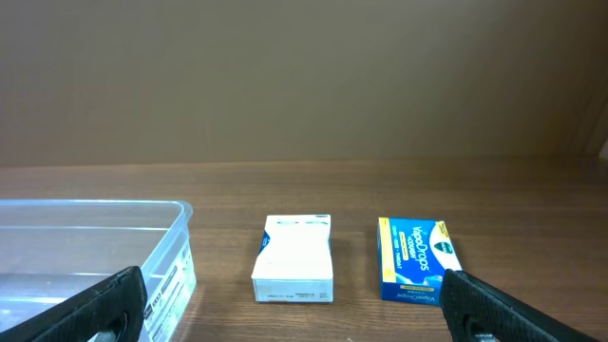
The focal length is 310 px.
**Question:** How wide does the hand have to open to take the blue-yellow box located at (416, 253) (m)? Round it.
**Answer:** 0.08 metres

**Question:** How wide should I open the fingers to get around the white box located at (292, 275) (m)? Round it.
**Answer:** 0.08 metres

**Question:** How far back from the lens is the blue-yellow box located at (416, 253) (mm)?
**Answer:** 332 millimetres

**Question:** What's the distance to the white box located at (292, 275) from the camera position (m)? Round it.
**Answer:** 0.30 metres

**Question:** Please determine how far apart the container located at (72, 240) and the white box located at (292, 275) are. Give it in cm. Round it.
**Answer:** 26 centimetres

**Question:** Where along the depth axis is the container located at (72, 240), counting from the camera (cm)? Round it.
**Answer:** 35 centimetres

